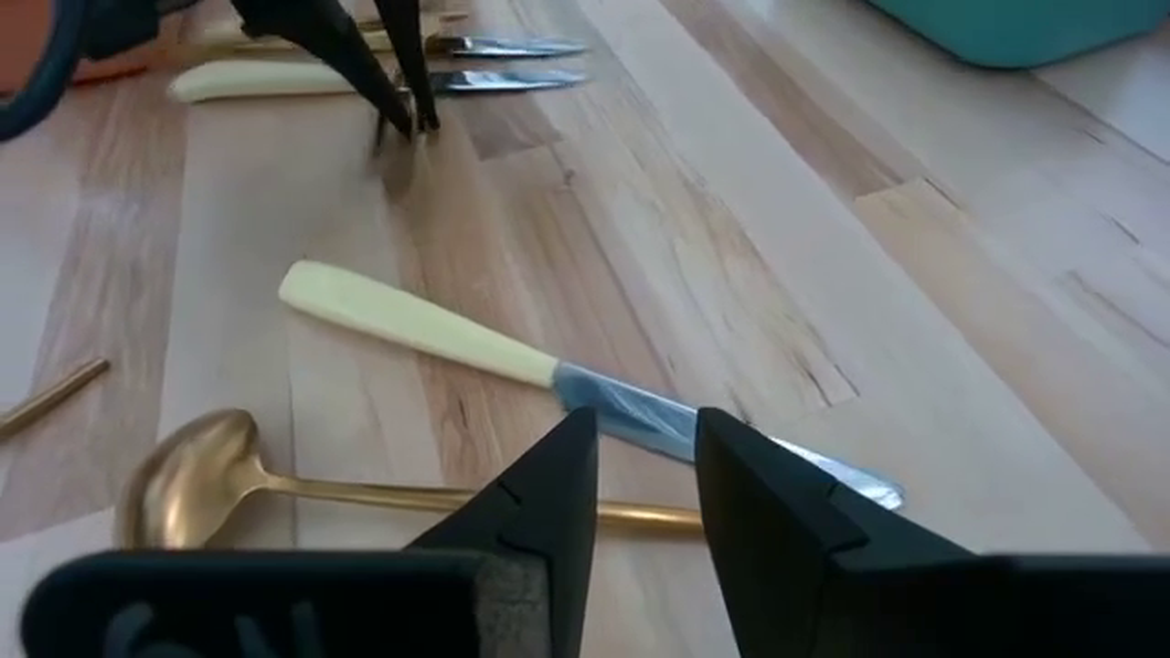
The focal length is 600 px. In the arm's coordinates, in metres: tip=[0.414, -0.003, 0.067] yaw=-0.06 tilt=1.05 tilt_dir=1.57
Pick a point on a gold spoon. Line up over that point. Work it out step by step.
Gold spoon: at (202, 472)
Going straight down, the gripper lands at: (658, 555)
Error right in the image ≈ -0.129 m
Error up in the image ≈ 0.020 m
Image right, in the arm's axes = (cos(yaw), sin(yaw)) = (cos(-0.06), sin(-0.06)) = (0.998, -0.060)
Image up, in the arm's axes = (-sin(yaw), cos(yaw)) = (0.060, 0.998)
Move = error right * image right + error up * image up = -0.129 * (0.998, -0.060) + 0.020 * (0.060, 0.998) = (-0.128, 0.028) m
Target = tip + move = (0.414, -0.003) + (-0.128, 0.028) = (0.286, 0.025) m
Distance to move = sqrt((-0.128)^2 + 0.028^2) = 0.131 m
Lined up before moving (within 0.02 m)? 0.131 >= 0.02, so no
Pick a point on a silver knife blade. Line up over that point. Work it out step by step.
Silver knife blade: at (644, 419)
Going straight down, the gripper lands at: (658, 555)
Error right in the image ≈ -0.001 m
Error up in the image ≈ 0.041 m
Image right, in the arm's axes = (cos(yaw), sin(yaw)) = (cos(-0.06), sin(-0.06)) = (0.998, -0.060)
Image up, in the arm's axes = (-sin(yaw), cos(yaw)) = (0.060, 0.998)
Move = error right * image right + error up * image up = -0.001 * (0.998, -0.060) + 0.041 * (0.060, 0.998) = (0.001, 0.041) m
Target = tip + move = (0.414, -0.003) + (0.001, 0.041) = (0.415, 0.038) m
Distance to move = sqrt(0.001^2 + 0.041^2) = 0.041 m
Lined up before moving (within 0.02 m)? 0.041 >= 0.02, so no
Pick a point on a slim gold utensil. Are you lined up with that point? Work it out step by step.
Slim gold utensil: at (46, 401)
Going straight down, the gripper lands at: (658, 555)
Error right in the image ≈ -0.207 m
Error up in the image ≈ 0.053 m
Image right, in the arm's axes = (cos(yaw), sin(yaw)) = (cos(-0.06), sin(-0.06)) = (0.998, -0.060)
Image up, in the arm's axes = (-sin(yaw), cos(yaw)) = (0.060, 0.998)
Move = error right * image right + error up * image up = -0.207 * (0.998, -0.060) + 0.053 * (0.060, 0.998) = (-0.203, 0.065) m
Target = tip + move = (0.414, -0.003) + (-0.203, 0.065) = (0.211, 0.062) m
Distance to move = sqrt((-0.203)^2 + 0.065^2) = 0.213 m
Lined up (within 0.02 m)? 0.213 >= 0.02, so no
